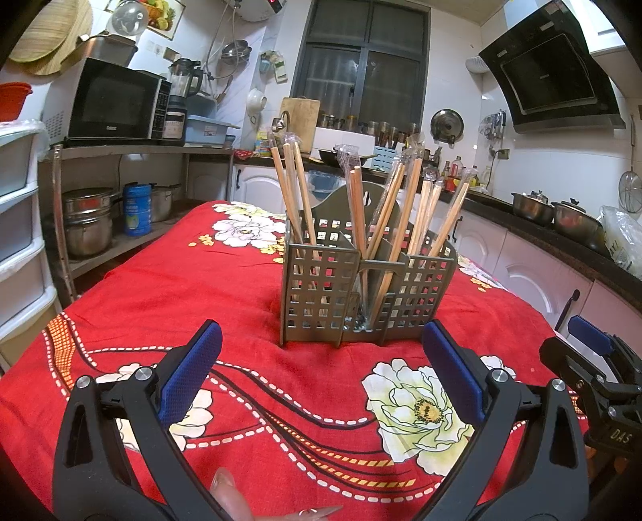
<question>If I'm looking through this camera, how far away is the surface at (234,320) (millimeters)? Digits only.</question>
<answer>249</answer>
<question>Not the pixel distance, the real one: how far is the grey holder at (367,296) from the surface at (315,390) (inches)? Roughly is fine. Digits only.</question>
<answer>4</answer>
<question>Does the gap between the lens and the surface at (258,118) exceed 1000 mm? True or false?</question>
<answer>True</answer>
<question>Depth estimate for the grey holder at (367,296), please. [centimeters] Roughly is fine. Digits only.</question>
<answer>25</answer>
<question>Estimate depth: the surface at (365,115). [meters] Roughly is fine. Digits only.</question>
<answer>1.84</answer>
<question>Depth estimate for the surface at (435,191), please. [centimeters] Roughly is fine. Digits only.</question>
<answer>29</answer>
